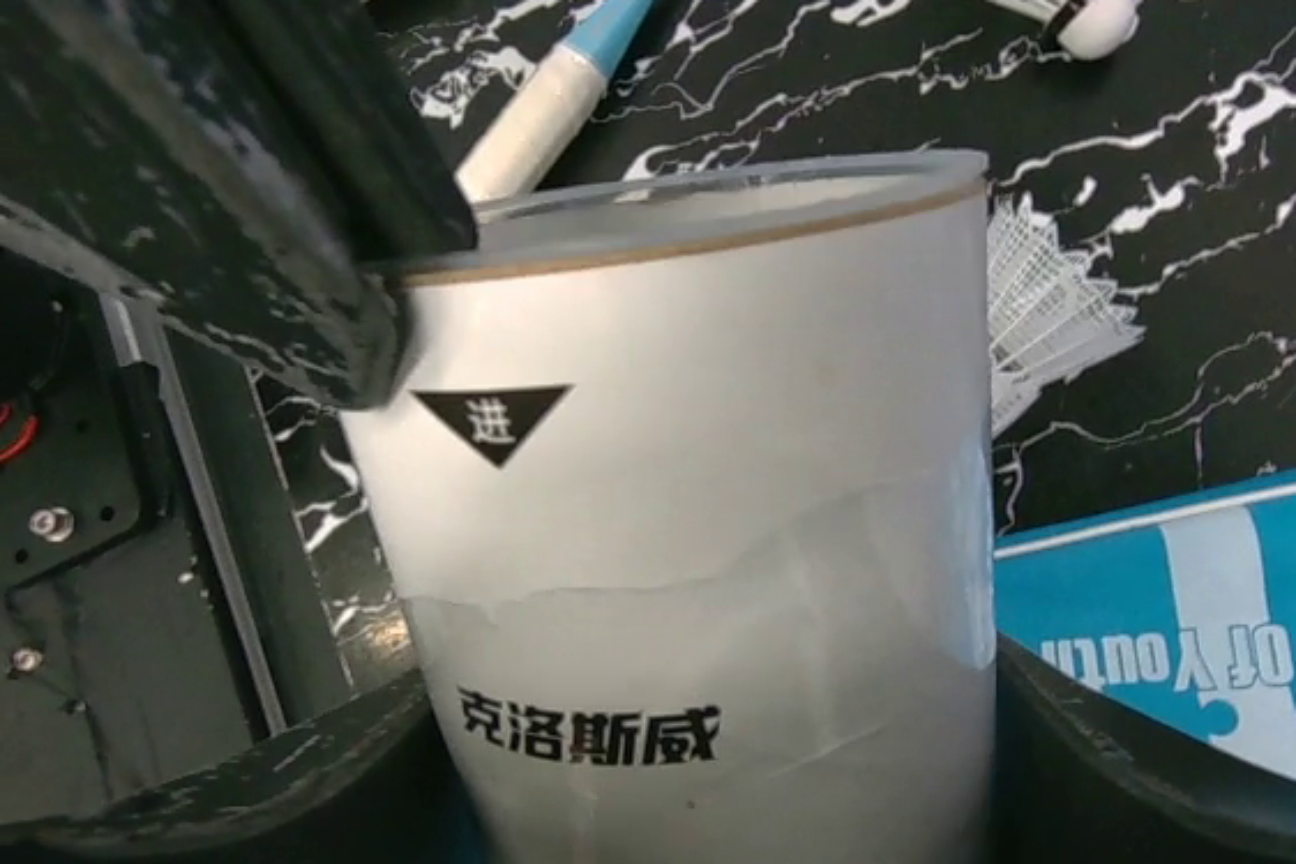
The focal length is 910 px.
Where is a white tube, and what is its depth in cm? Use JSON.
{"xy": [549, 109], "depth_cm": 34.2}
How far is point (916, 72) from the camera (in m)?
0.34
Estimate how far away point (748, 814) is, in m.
0.08
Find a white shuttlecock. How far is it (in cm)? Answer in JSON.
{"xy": [1084, 5], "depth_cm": 31.6}
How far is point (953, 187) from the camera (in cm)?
7.2
